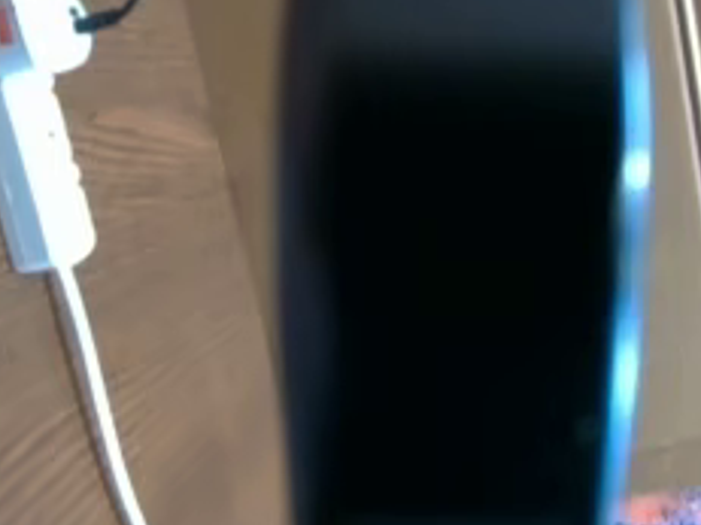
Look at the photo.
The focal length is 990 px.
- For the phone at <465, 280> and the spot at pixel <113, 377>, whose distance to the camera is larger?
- the spot at pixel <113, 377>
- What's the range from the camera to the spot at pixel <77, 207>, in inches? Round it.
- 23 in
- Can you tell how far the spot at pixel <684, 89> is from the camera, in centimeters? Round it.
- 86 cm
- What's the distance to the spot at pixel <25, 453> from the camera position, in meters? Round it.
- 0.53 m
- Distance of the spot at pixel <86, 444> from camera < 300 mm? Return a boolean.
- false
